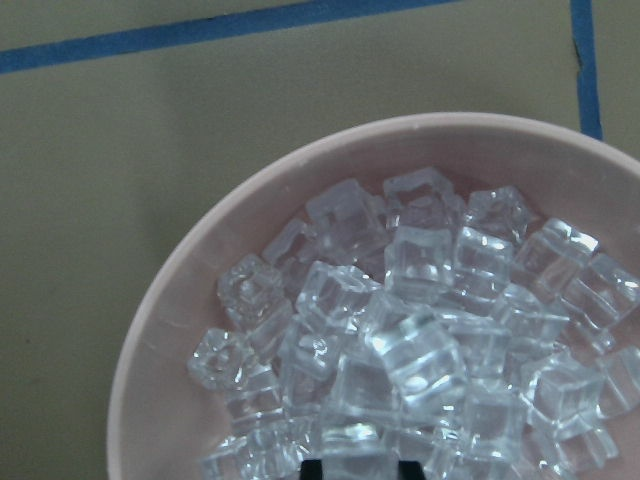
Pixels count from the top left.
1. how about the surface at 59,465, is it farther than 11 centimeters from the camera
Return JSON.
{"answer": true}
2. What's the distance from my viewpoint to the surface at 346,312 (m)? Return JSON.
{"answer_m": 0.174}
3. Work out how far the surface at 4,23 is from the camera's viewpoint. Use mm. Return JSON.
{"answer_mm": 213}
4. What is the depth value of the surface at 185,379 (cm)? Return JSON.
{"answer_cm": 17.3}
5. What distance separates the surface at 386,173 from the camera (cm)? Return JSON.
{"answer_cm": 17.2}
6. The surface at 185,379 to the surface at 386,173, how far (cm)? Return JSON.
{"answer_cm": 10.8}
